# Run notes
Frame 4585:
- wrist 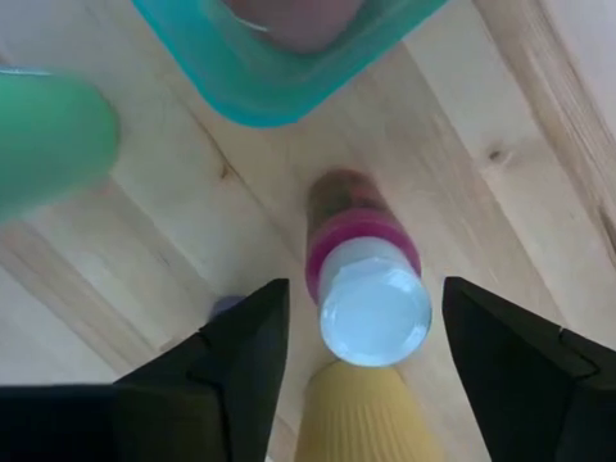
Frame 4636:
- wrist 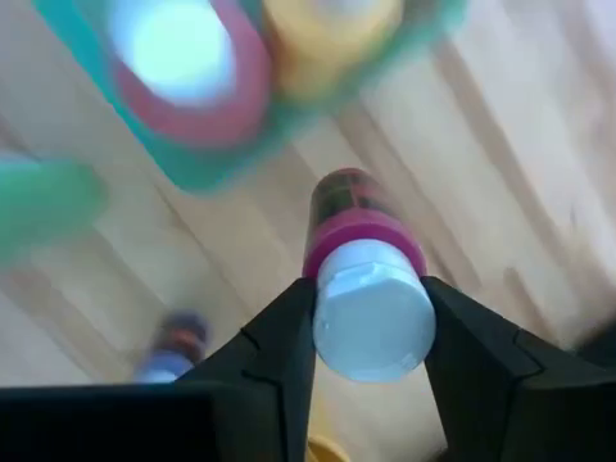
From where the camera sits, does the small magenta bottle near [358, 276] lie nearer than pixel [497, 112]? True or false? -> true
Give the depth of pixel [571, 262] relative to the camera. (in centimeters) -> 31.7 cm
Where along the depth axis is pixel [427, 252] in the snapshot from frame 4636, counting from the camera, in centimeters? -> 30.3 cm
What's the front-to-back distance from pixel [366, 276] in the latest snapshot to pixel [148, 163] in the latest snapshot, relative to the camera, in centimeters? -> 18.4 cm
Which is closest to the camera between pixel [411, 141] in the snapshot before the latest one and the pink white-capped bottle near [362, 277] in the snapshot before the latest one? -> the pink white-capped bottle near [362, 277] in the snapshot before the latest one
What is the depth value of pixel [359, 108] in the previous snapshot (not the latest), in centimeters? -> 17.6 cm
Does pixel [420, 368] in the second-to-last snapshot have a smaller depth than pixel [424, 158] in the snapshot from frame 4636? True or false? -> true
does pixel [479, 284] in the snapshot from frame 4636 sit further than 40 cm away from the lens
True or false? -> false
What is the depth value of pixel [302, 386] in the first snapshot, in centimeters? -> 22.3 cm
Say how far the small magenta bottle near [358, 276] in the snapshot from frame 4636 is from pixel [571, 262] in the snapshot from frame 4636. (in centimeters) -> 30.4 cm
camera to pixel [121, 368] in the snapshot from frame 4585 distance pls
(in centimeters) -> 21.9 cm
